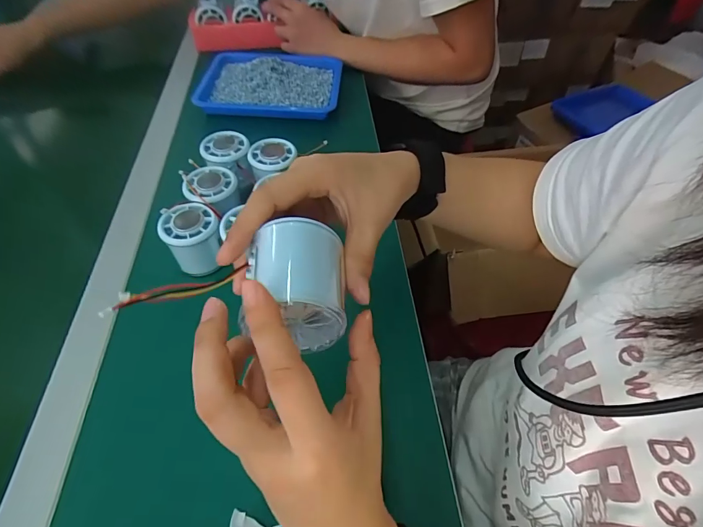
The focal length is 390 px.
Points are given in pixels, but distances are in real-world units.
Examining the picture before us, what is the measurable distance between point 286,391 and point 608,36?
1.646 m

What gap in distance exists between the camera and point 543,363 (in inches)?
10.63

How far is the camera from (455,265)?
550 mm

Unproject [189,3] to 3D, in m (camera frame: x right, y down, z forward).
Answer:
(-0.332, -0.533, 0.807)

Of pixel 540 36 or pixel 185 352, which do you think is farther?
pixel 540 36

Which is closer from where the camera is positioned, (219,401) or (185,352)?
(219,401)

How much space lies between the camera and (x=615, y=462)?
0.206 metres

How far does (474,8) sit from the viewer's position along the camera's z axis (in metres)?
0.540

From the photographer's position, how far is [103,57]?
0.956 metres

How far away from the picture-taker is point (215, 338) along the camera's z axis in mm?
178

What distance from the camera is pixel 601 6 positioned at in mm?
1218

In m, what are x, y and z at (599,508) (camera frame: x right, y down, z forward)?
(0.136, 0.134, 0.216)

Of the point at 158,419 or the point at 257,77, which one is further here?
the point at 257,77

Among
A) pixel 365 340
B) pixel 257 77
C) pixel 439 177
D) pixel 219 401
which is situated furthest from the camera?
pixel 257 77

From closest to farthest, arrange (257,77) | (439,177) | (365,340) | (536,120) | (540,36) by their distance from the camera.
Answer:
(365,340) < (439,177) < (257,77) < (536,120) < (540,36)

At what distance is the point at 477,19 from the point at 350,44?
0.232 m

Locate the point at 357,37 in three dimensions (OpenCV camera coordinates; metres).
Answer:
(0.011, -0.400, 0.697)

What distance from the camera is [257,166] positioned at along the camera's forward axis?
455 mm

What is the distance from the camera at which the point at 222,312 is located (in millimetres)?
186

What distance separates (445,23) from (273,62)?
0.954 feet

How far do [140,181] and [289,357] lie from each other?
0.804 meters

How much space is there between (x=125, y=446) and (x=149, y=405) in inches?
1.34

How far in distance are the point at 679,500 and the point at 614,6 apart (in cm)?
152.9
